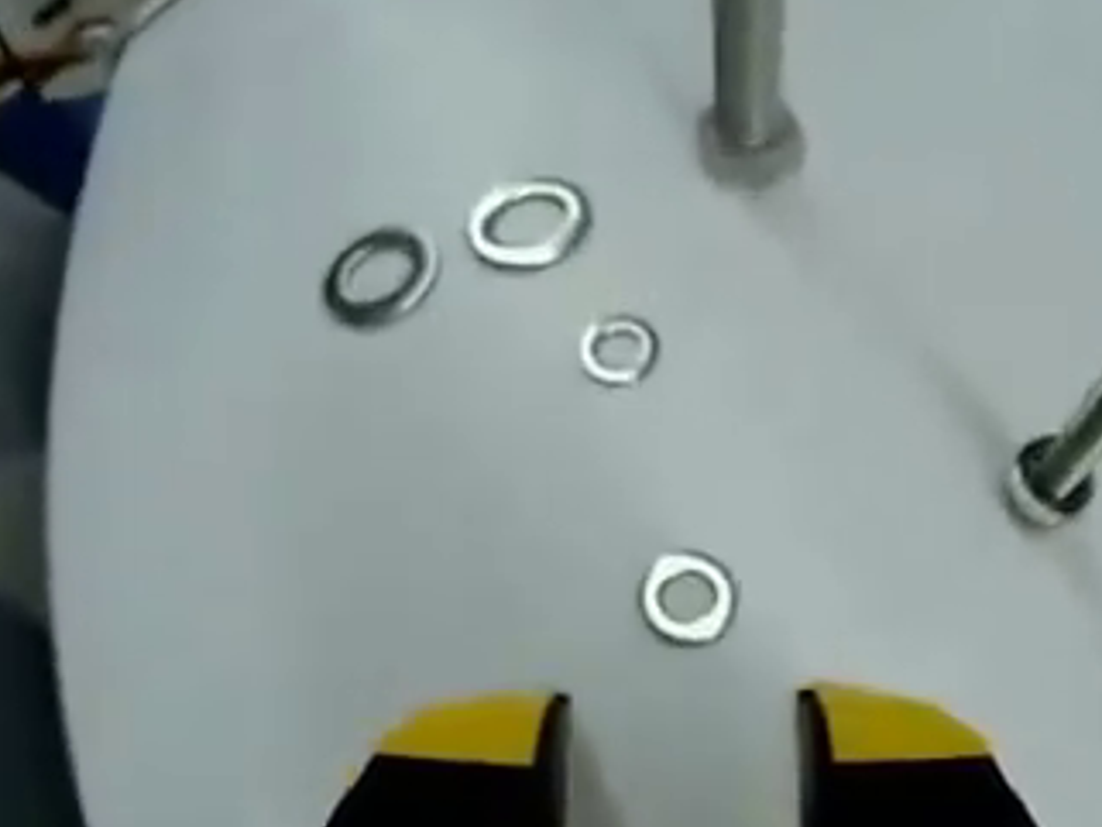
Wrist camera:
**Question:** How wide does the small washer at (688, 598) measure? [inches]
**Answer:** Close to 0.7 in.

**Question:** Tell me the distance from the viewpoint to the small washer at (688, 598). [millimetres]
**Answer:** The small washer at (688, 598) sits about 136 mm away.

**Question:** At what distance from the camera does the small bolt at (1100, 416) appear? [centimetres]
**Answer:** Somewhere near 11.0 cm.

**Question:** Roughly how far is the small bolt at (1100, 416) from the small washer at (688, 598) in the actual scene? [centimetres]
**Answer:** approx 8.4 cm

